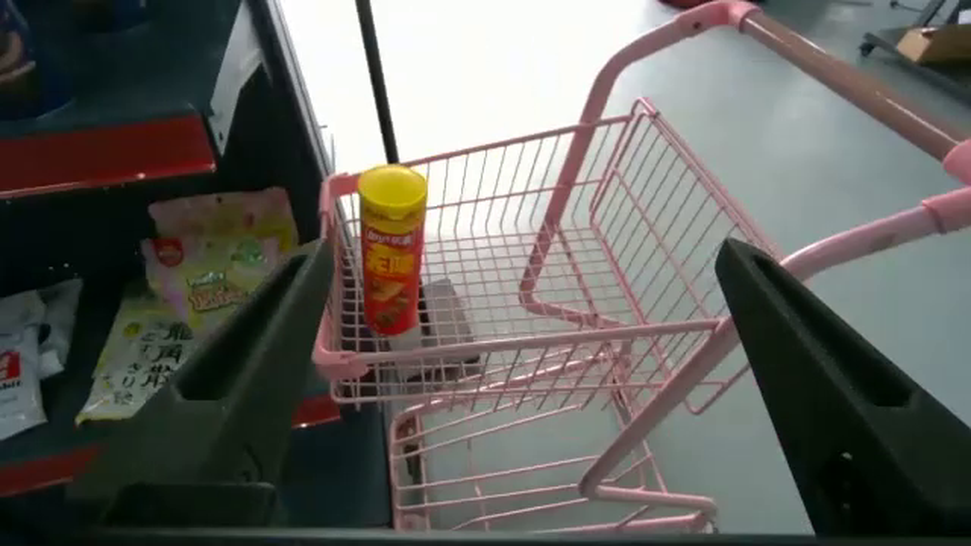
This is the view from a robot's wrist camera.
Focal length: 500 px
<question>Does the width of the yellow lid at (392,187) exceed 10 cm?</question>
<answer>no</answer>
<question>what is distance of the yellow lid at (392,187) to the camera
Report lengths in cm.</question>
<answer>49.0</answer>
